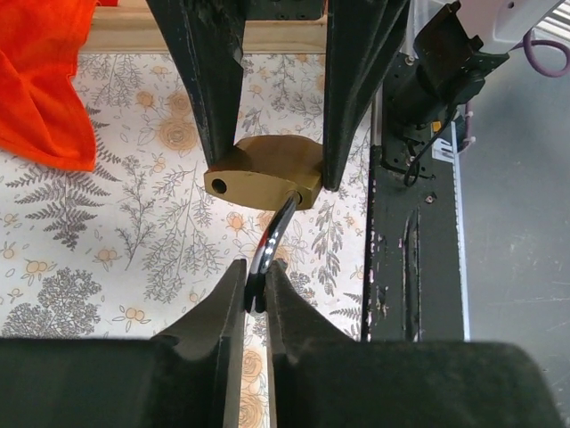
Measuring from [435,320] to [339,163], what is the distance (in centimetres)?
34.6

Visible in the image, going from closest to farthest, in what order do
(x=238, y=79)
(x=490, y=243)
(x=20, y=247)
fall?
(x=238, y=79) < (x=20, y=247) < (x=490, y=243)

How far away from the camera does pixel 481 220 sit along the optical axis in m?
0.52

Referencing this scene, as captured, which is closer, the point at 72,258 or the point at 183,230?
the point at 72,258

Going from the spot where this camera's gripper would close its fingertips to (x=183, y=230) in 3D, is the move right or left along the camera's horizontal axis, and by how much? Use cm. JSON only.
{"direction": "left", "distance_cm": 9.2}

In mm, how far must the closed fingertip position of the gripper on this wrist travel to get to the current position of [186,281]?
238

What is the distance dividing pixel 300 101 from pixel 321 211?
0.498 ft

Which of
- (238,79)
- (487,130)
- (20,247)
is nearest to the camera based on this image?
(238,79)

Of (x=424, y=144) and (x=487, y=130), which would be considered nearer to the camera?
(x=424, y=144)

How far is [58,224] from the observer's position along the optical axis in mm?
346

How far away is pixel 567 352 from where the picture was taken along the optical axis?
483mm

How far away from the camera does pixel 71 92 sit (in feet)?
1.26

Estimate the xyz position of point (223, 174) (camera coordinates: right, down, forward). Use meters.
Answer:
(-0.025, -0.016, 0.158)

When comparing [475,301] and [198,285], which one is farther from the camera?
[475,301]

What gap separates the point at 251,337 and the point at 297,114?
275mm

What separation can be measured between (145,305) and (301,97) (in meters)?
0.32

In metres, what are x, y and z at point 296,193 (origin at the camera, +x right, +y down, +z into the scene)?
(0.004, -0.008, 0.152)

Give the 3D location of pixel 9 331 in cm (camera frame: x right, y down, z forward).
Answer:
(-23.1, 9.8, 30.3)

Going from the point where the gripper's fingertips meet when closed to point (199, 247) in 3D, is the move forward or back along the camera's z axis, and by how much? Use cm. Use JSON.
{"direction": "forward", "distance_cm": 23.4}

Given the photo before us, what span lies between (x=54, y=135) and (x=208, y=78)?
296 millimetres

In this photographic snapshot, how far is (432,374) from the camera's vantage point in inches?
1.30

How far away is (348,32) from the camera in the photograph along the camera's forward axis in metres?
0.13

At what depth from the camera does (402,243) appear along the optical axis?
0.46 m

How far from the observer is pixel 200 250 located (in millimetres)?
382

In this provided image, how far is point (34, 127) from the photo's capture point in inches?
13.99

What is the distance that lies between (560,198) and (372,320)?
14.85 inches

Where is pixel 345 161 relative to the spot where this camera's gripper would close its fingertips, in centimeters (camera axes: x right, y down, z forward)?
(3.6, -4.2, 1.4)
